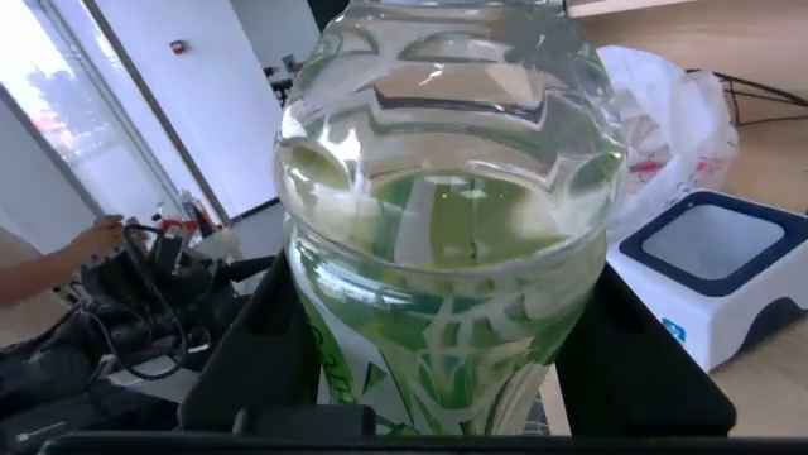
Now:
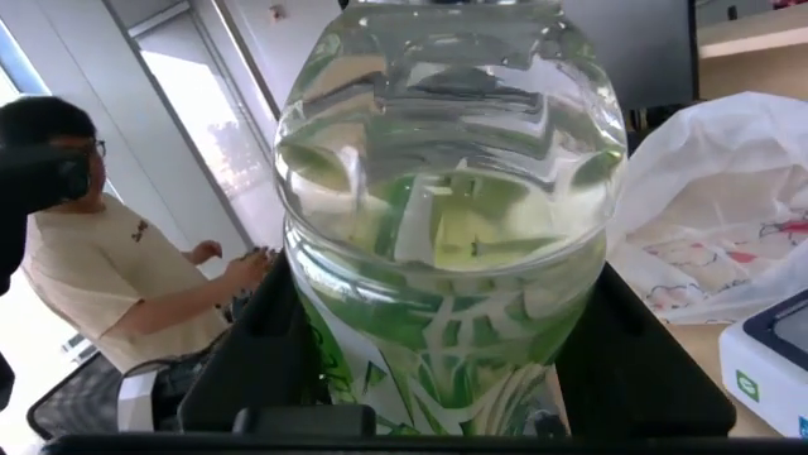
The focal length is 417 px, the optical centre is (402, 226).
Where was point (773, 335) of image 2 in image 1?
[645, 253]
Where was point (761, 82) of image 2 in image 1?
[613, 46]
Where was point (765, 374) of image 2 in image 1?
[638, 286]
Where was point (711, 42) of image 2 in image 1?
[577, 3]
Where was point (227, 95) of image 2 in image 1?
[55, 36]
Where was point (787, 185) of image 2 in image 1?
[635, 132]
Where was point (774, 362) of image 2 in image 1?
[645, 274]
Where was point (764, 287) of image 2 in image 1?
[627, 217]
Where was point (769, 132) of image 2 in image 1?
[627, 83]
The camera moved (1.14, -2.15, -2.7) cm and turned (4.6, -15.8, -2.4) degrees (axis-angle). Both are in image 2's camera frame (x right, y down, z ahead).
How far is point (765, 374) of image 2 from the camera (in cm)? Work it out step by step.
Same point in image 1: (638, 286)
Lens distortion: small
With the camera's turn undone = (638, 286) rotated by (-4.6, 15.8, 2.4) degrees = (826, 355)
Shift in x = 826 − 765 = 61 px
Pixels from centre = 826 − 402 = 424 px
Depth = (focal length × move right − pixels from centre × move ahead) / shift = (417 × 1.14 − 424 × (-2.7)) / 61 = (475.38 − (-1144.8)) / 61 = 1620.18 / 61 = 26.6 cm
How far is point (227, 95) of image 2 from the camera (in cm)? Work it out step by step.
Same point in image 1: (55, 36)
Lens distortion: small
With the camera's turn undone = (55, 36) rotated by (-4.6, 15.8, 2.4) degrees = (229, 91)
Shift in y = 91 − 95 = -4 px, too small to triangulate
Estimated depth ≈ 360.0 cm
